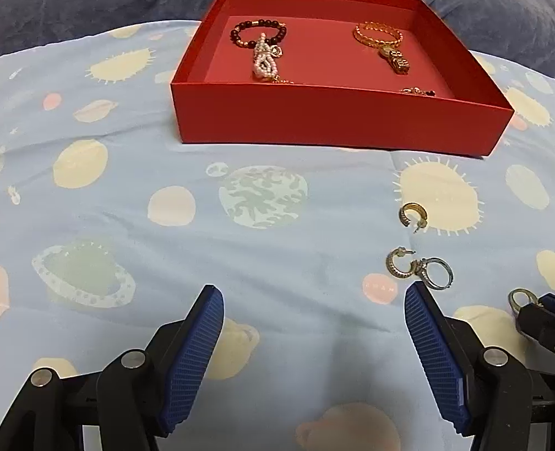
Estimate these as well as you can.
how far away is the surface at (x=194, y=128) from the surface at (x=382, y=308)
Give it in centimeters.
16.1 centimeters
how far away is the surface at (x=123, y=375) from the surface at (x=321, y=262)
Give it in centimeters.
12.6 centimeters
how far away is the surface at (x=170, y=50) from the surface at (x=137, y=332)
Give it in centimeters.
27.3 centimeters
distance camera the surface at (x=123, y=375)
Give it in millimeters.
73 millimeters
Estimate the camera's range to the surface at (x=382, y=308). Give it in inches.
6.6 inches
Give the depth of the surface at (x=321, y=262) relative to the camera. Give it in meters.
0.181 meters
